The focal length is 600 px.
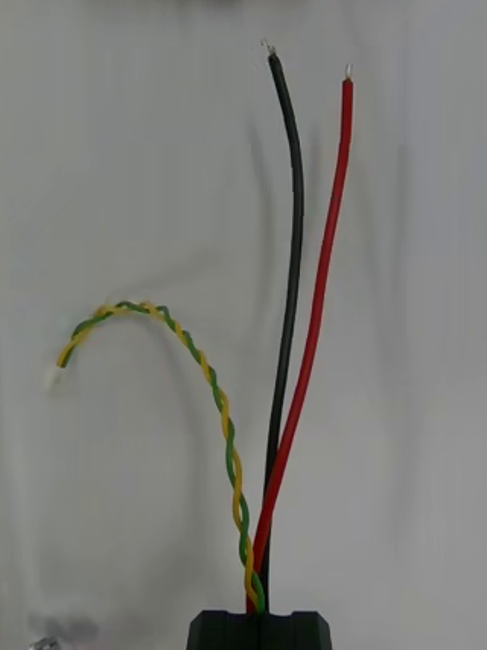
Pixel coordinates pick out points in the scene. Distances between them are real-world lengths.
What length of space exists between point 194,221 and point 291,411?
47 mm

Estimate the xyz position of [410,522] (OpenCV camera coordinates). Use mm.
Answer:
(40, 48, 142)

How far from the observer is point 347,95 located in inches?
4.84

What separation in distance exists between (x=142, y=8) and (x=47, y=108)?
0.028m

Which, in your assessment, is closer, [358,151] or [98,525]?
[358,151]

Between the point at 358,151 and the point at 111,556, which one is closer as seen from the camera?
the point at 358,151

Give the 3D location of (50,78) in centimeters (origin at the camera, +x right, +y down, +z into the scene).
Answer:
(-4.0, -5.1, 12.5)

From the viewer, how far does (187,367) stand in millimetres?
137

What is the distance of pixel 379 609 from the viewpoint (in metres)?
0.147

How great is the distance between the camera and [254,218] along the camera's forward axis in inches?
5.08

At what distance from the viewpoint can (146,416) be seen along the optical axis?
0.140 metres

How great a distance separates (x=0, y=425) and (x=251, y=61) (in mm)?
99

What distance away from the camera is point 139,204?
13.0 centimetres

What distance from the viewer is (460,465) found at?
13.8 centimetres

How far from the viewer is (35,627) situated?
0.501 ft

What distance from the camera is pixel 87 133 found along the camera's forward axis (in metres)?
0.127

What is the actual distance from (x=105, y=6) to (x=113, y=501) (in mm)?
109

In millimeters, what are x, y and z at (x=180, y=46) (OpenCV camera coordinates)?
(-13, -56, 123)

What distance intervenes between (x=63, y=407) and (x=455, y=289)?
0.093 metres

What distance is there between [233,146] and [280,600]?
0.109 m

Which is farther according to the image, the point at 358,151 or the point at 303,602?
the point at 303,602
